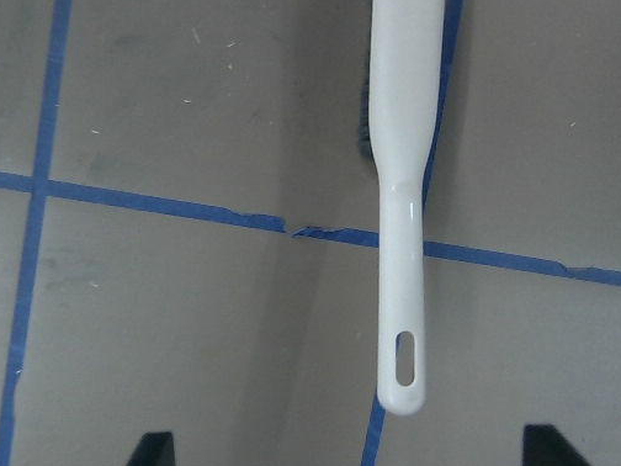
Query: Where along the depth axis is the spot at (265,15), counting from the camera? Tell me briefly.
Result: Its depth is about 0.351 m.
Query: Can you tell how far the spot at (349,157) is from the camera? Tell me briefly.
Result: It's 0.365 m away.
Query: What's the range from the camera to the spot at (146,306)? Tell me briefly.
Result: Depth: 0.363 m.
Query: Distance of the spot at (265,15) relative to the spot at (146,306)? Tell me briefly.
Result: Estimated: 0.196 m.
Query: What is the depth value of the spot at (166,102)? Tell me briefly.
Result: It's about 0.351 m away.
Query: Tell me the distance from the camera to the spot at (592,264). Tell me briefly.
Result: The depth is 0.388 m.
